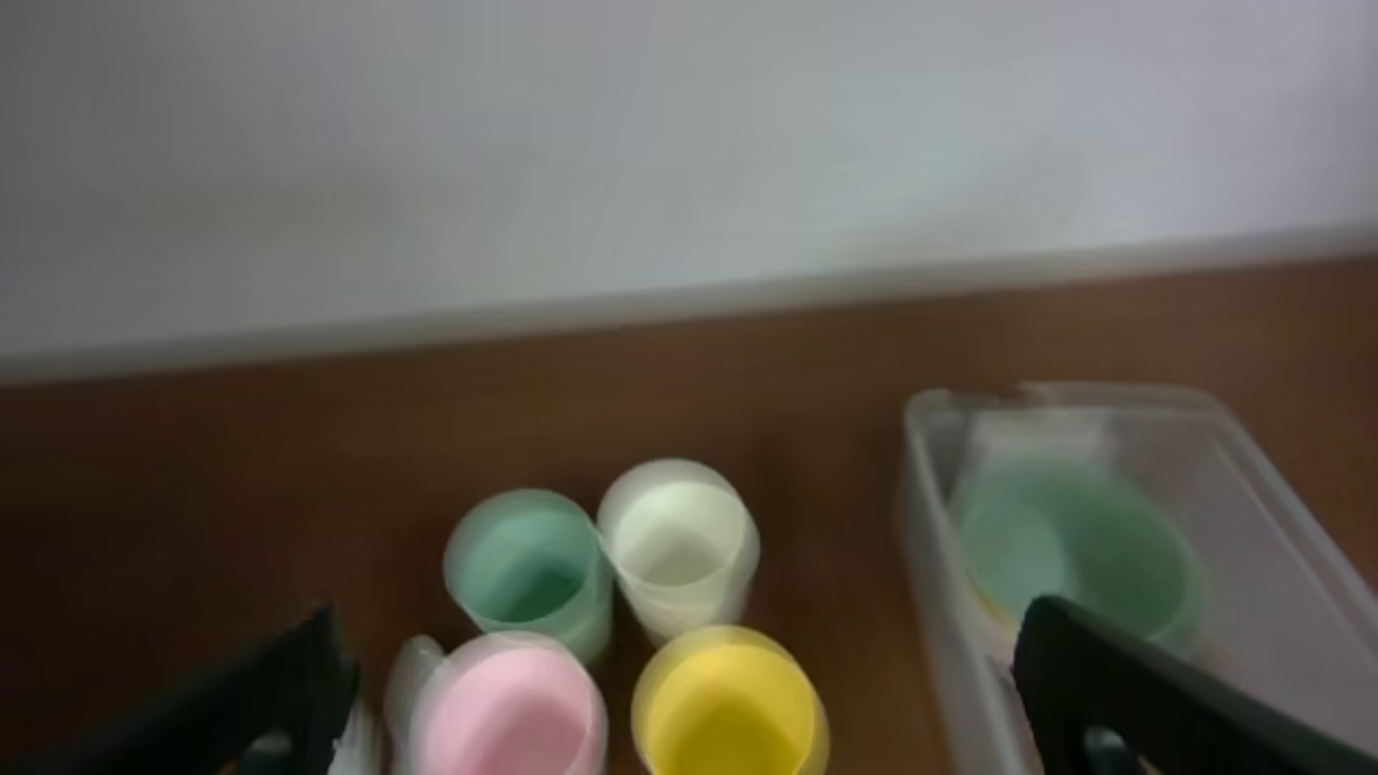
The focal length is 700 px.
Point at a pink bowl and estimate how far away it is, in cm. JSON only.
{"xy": [509, 717], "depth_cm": 33.5}
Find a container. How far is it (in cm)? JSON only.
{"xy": [681, 541], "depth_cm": 40.4}
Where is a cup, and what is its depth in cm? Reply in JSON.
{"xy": [528, 580], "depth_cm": 40.8}
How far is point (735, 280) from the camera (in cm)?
62.7
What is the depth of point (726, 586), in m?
0.361
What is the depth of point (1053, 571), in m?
0.411
